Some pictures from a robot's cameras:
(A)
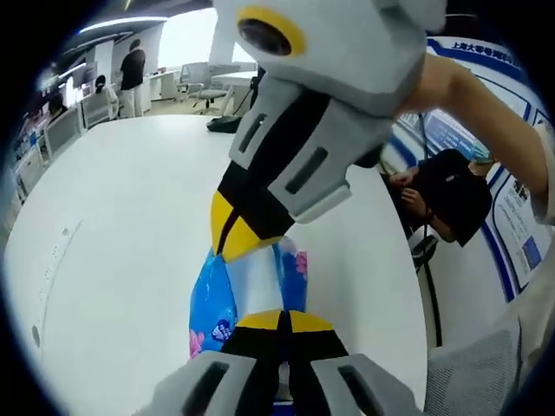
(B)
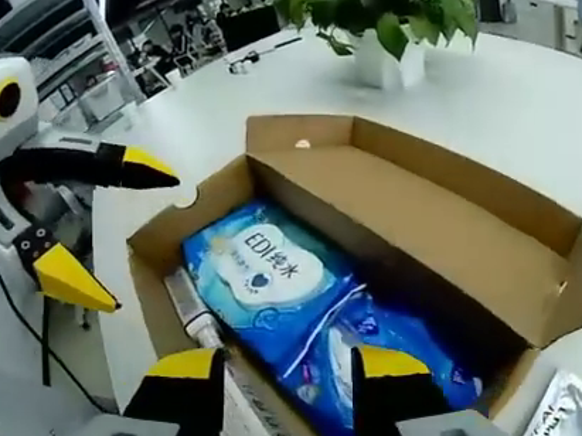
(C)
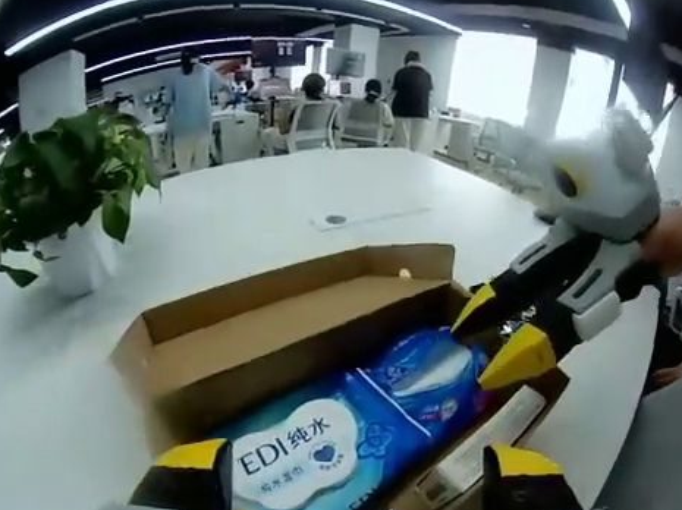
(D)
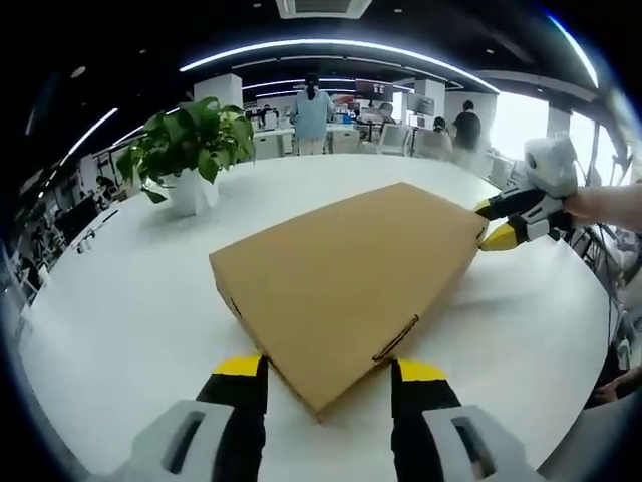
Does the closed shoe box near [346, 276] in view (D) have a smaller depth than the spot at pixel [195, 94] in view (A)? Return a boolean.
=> True
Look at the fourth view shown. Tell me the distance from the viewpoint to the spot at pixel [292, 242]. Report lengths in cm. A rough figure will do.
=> 16
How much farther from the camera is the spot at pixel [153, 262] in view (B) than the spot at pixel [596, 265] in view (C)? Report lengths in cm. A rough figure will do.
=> 15
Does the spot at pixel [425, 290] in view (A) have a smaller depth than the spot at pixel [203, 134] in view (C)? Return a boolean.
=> True
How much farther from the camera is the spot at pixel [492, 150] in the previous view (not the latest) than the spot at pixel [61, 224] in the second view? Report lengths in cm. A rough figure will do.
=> 245
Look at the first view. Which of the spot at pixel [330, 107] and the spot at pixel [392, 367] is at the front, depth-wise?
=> spot at pixel [330, 107]
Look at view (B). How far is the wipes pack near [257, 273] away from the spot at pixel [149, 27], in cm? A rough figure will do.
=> 675
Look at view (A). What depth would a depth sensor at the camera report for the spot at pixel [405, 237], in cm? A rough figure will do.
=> 29
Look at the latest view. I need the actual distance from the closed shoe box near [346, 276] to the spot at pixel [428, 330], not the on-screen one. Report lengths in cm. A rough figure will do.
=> 14
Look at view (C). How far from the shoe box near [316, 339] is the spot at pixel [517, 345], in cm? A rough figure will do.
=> 14
